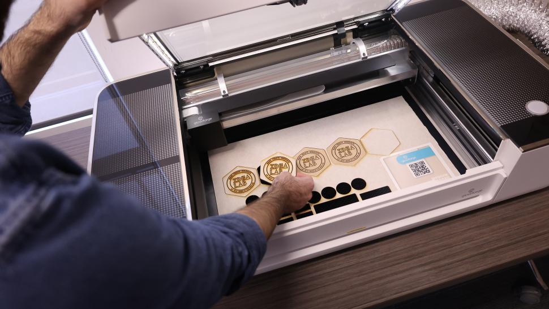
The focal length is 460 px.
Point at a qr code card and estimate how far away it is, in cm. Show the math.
Position in the image: (416, 166)
Opposite edges: (385, 168), (447, 164)
Apparent span = √((447 − 385)² + (168 − 164)²) = 62 px
Actual span ≈ 13.1 cm
Depth = focal length × actual span / apparent span = 460 × 13.1 / 62 = 97.2 cm
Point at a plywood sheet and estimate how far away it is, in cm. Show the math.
Position in the image: (324, 141)
Opposite edges: (211, 171), (425, 129)
Apparent span = √((425 − 211)² + (171 − 129)²) = 218 px
Actual span ≈ 50.0 cm
Depth = focal length × actual span / apparent span = 460 × 50.0 / 218 = 105.5 cm
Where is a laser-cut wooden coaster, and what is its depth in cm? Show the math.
Position in the image: (241, 181)
Opposite edges: (224, 187), (257, 175)
Apparent span = √((257 − 224)² + (187 − 175)²) = 35 px
Actual span ≈ 7.6 cm
Depth = focal length × actual span / apparent span = 460 × 7.6 / 35 = 99.9 cm
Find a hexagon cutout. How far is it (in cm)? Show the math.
Position in the image: (380, 141)
Opposite edges: (360, 140), (399, 143)
Apparent span = √((399 − 360)² + (143 − 140)²) = 39 px
Actual span ≈ 8.7 cm
Depth = focal length × actual span / apparent span = 460 × 8.7 / 39 = 102.6 cm
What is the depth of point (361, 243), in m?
0.88
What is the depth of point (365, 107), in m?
1.09
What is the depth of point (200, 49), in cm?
97.3
